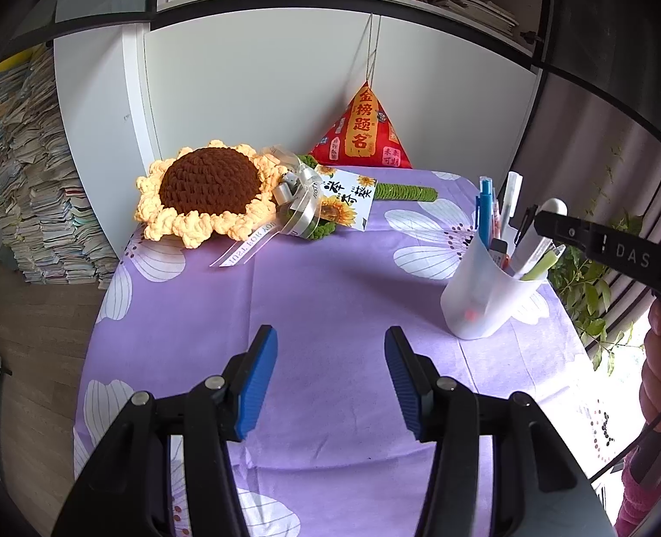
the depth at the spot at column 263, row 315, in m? 0.234m.
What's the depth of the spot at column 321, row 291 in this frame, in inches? 10.2in.
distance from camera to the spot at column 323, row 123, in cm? 55.3cm.
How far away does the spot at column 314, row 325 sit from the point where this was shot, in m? 0.232m.
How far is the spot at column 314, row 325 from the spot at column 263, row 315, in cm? 4.8cm.
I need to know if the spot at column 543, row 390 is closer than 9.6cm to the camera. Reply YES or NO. NO.
